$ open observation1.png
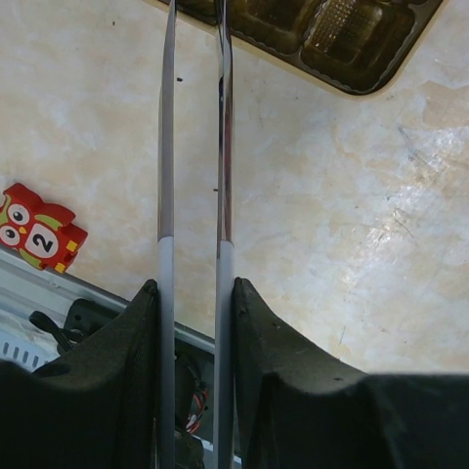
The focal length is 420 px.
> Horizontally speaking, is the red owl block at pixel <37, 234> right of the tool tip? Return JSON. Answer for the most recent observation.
{"result": false}
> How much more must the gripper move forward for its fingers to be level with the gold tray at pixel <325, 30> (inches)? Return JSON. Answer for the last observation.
{"result_in": 6.5}
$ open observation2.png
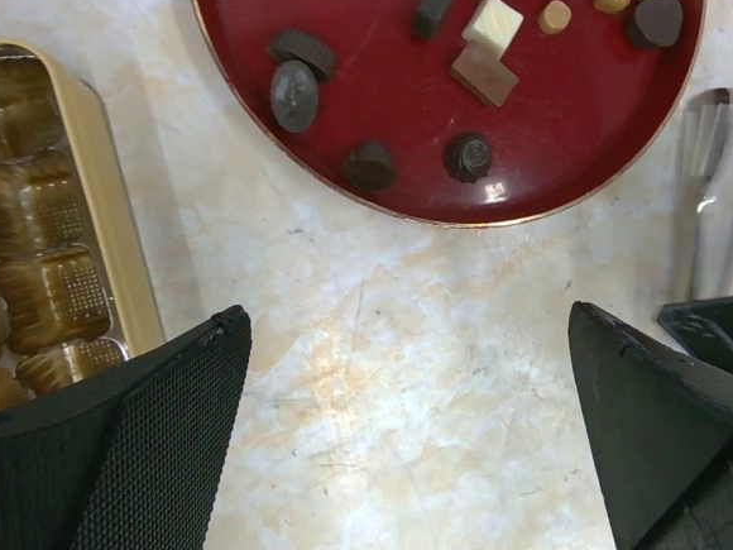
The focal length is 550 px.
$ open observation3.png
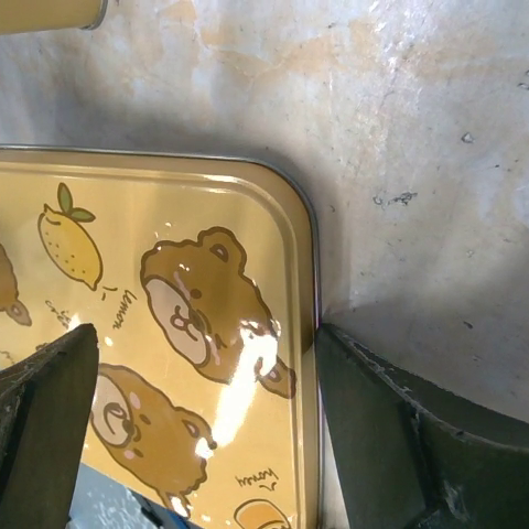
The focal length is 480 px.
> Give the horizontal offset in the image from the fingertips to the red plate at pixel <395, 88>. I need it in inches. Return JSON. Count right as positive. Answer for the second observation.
{"right_in": -0.3}
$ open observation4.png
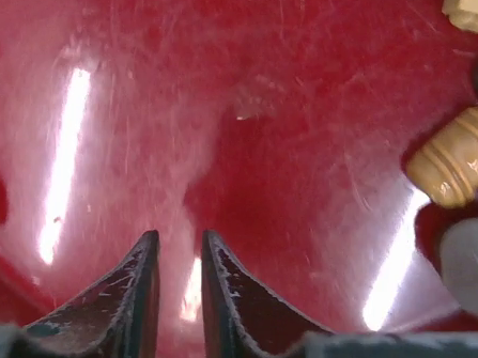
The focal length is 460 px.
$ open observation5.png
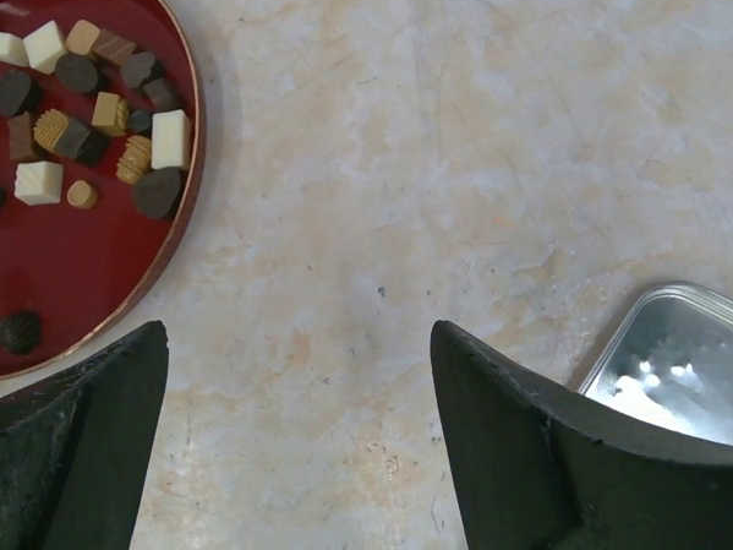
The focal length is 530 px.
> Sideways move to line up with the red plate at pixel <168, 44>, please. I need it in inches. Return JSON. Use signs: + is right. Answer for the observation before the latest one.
{"right_in": -0.2}
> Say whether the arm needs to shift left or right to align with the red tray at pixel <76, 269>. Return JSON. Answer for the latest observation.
{"result": "left"}
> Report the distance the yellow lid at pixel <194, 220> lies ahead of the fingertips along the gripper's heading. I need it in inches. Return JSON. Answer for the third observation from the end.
{"result_in": 0.7}
